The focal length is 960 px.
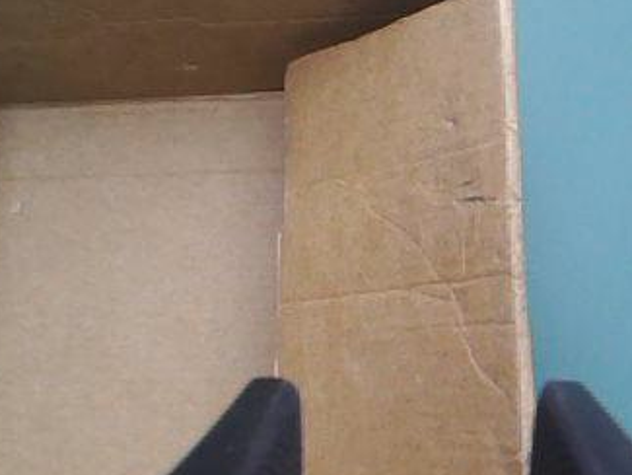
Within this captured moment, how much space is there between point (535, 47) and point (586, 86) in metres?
0.026

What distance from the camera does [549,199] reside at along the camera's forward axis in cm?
36.9

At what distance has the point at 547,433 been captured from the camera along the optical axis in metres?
0.106

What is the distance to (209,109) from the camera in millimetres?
378

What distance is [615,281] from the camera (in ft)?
1.177

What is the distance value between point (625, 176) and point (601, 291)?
0.046m

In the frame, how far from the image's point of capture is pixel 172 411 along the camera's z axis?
360mm

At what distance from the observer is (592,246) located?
0.363 m

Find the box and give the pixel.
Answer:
(407,222)

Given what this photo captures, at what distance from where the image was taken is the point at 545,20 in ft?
1.254

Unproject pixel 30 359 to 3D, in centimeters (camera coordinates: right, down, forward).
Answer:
(-10.5, 4.5, 37.2)

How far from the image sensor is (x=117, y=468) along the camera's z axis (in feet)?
1.204

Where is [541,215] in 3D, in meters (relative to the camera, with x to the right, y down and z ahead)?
(0.088, -0.009, 0.368)
